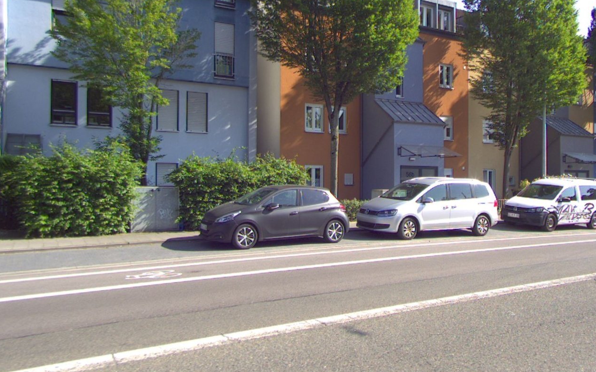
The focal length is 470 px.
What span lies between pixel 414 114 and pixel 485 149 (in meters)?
7.52

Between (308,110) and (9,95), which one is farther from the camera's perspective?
(308,110)

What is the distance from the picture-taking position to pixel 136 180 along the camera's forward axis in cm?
1483

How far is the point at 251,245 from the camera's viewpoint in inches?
444

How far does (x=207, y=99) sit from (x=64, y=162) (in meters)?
7.17

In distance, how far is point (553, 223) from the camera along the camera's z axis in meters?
17.6

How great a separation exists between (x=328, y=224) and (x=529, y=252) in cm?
486

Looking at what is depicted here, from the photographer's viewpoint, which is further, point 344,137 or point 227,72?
point 344,137

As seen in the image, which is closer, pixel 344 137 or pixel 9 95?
pixel 9 95

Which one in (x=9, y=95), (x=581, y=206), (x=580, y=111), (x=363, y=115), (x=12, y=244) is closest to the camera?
(x=12, y=244)

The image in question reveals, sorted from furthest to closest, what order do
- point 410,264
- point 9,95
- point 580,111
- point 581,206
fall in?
1. point 580,111
2. point 581,206
3. point 9,95
4. point 410,264

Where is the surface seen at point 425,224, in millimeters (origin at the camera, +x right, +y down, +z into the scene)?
(3730, 1079, 13679)

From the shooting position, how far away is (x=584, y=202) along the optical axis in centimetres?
1732

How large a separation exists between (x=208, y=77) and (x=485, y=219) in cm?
1119

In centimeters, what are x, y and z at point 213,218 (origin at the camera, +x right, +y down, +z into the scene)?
(-203, 75, 1117)

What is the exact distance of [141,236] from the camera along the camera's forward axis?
39.4 feet

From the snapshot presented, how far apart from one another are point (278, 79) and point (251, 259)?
12704mm

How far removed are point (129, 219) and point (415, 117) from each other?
1308cm

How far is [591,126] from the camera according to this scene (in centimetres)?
3067

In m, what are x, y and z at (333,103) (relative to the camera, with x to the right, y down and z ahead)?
(1.37, -3.11, 18.11)

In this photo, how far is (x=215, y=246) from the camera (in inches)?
434

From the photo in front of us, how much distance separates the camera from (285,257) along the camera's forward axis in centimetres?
943

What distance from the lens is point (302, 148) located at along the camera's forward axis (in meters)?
21.1
